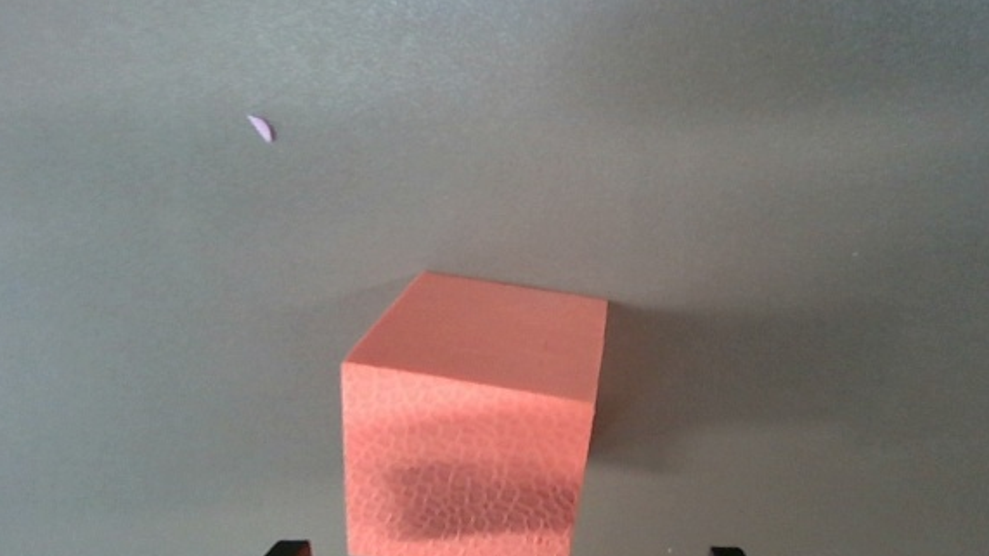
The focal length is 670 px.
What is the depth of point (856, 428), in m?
0.21
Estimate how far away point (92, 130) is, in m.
0.20
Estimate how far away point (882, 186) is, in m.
0.18
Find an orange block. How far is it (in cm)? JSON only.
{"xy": [471, 383], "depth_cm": 14.5}
